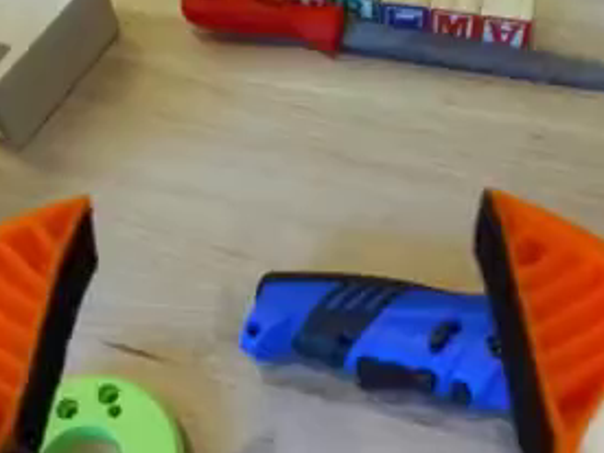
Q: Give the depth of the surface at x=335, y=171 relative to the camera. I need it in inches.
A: 17.7 inches
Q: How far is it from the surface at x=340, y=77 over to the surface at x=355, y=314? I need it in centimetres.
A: 18.3 centimetres
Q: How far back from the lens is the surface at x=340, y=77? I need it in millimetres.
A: 489 millimetres
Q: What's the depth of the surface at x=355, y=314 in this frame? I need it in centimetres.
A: 36.0 centimetres
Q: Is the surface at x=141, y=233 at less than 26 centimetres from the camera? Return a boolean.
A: false
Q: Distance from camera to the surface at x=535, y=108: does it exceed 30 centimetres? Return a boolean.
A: true
